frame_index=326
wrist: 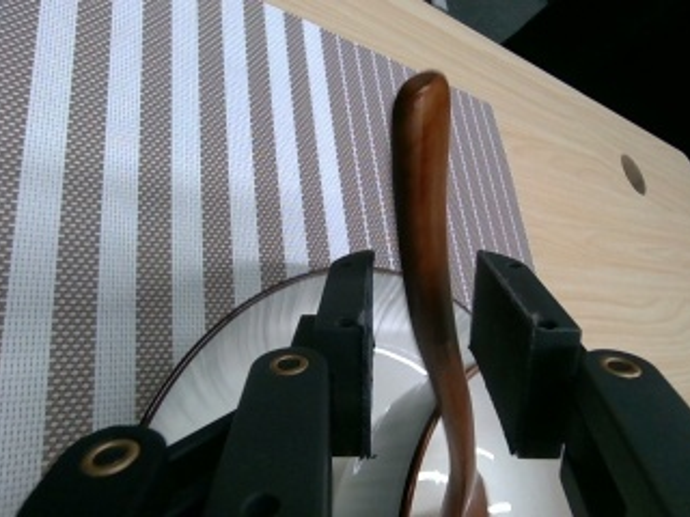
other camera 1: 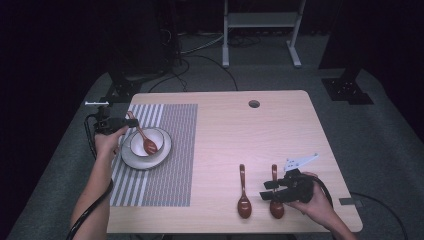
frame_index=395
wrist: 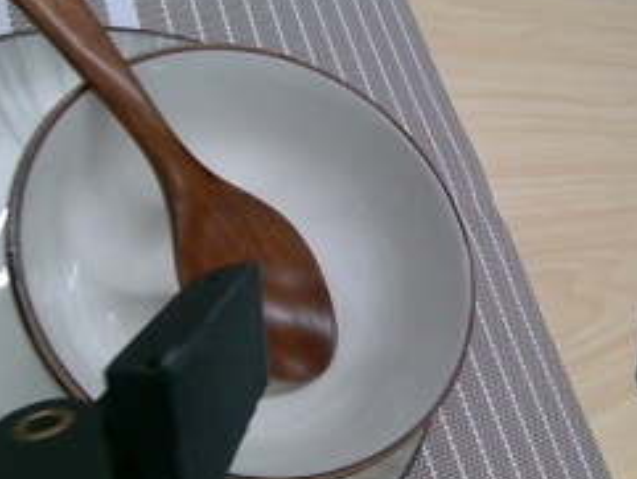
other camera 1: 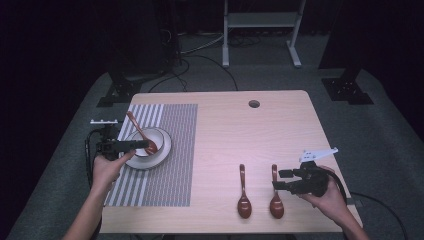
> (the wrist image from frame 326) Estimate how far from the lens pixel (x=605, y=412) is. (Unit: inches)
Pixel (x=605, y=412) is at a depth of 2.4 inches.
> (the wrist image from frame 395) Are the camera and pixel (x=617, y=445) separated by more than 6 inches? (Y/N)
Y.
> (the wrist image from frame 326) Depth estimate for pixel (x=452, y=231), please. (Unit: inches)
Relative to the camera, pixel (x=452, y=231) sits at a depth of 10.7 inches.
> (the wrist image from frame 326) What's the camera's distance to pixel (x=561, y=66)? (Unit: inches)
The distance between the camera and pixel (x=561, y=66) comes out to 57.7 inches.
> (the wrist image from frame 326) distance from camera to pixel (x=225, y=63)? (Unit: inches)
The estimated depth of pixel (x=225, y=63) from the camera is 8.7 inches.
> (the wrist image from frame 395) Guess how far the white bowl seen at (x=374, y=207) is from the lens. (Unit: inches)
The white bowl seen at (x=374, y=207) has a depth from the camera of 7.3 inches.
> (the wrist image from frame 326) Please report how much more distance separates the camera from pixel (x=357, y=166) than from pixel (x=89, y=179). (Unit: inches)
Pixel (x=357, y=166) is farther from the camera than pixel (x=89, y=179) by 3.0 inches.
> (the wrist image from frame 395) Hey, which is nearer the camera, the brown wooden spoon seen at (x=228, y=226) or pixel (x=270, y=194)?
Between the brown wooden spoon seen at (x=228, y=226) and pixel (x=270, y=194), the one more in the foreground is the brown wooden spoon seen at (x=228, y=226).
